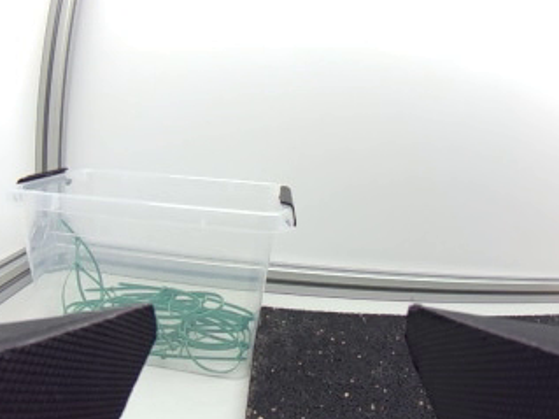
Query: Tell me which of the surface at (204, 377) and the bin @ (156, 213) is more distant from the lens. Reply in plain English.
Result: The surface at (204, 377), by depth.
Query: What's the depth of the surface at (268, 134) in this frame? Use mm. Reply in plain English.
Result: It's 606 mm away.
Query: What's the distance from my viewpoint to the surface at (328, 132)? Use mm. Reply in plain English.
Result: Looks like 605 mm.
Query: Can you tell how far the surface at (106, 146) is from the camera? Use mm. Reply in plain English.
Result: Around 609 mm.
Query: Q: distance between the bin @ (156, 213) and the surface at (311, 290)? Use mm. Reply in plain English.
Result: It comes to 348 mm.
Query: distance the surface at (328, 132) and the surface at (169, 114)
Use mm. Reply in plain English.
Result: Approximately 252 mm.
